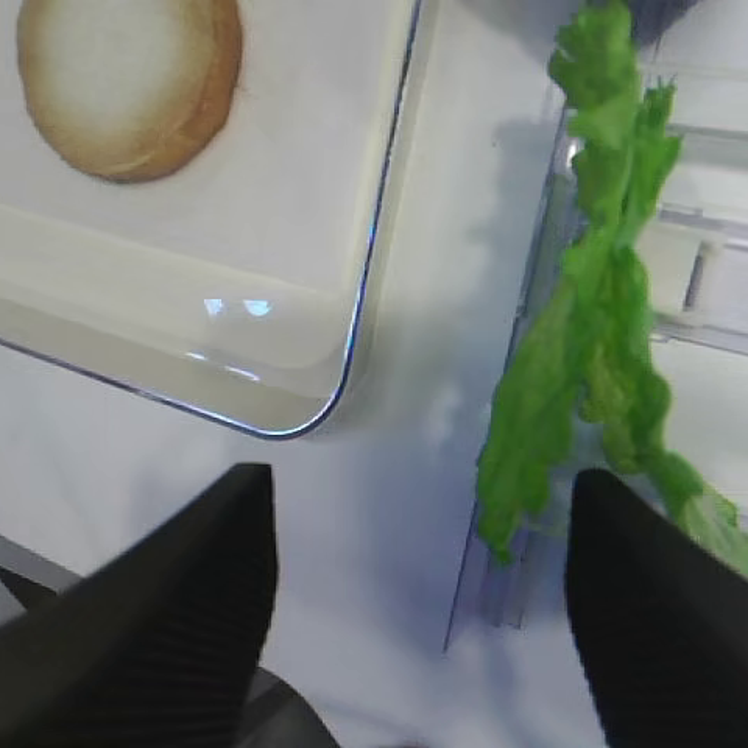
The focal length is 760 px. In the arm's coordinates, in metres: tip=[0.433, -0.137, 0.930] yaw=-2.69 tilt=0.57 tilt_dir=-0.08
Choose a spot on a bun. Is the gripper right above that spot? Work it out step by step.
Bun: pixel (128, 78)
Where the gripper would land: (507, 464)
Offset right in the image ≈ -0.172 m
Offset up in the image ≈ 0.106 m
Image right, in the arm's axes = (cos(yaw), sin(yaw)) = (cos(-2.69), sin(-2.69)) = (-0.900, -0.436)
Image up, in the arm's axes = (-sin(yaw), cos(yaw)) = (0.436, -0.900)
Move = offset right * image right + offset up * image up = -0.172 * (-0.900, -0.436) + 0.106 * (0.436, -0.900) = (0.201, -0.020) m
New position = tip + move = (0.433, -0.137) + (0.201, -0.020) = (0.634, -0.157) m
Distance to move = sqrt(0.201^2 + (-0.020)^2) = 0.202 m
Lined up (within 0.02 m)? 0.202 >= 0.02, so no
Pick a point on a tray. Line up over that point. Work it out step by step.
Tray: pixel (204, 289)
Where the gripper would land: (507, 464)
Offset right in the image ≈ -0.155 m
Offset up in the image ≈ 0.032 m
Image right, in the arm's axes = (cos(yaw), sin(yaw)) = (cos(-2.69), sin(-2.69)) = (-0.900, -0.436)
Image up, in the arm's axes = (-sin(yaw), cos(yaw)) = (0.436, -0.900)
Move = offset right * image right + offset up * image up = -0.155 * (-0.900, -0.436) + 0.032 * (0.436, -0.900) = (0.153, 0.039) m
New position = tip + move = (0.433, -0.137) + (0.153, 0.039) = (0.586, -0.098) m
Distance to move = sqrt(0.153^2 + 0.039^2) = 0.158 m
Already lined up (within 0.02 m)? 0.158 >= 0.02, so no
